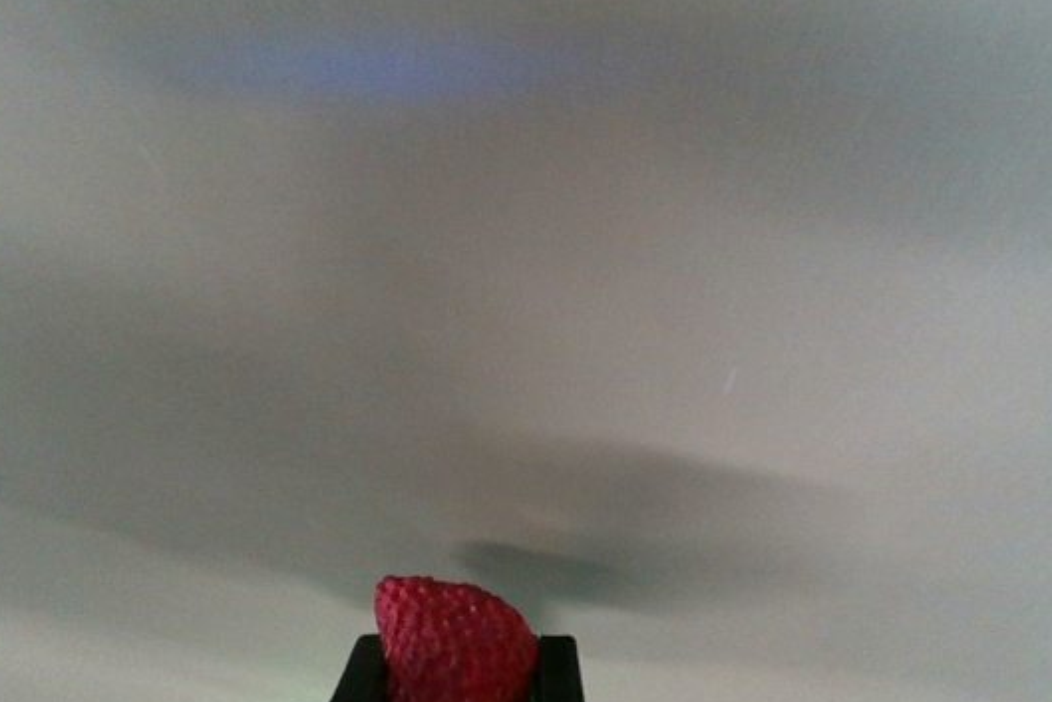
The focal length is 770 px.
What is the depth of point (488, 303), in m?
0.127
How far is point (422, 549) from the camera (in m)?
0.170
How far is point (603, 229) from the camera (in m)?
0.115
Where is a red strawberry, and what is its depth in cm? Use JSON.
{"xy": [462, 651], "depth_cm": 13.6}
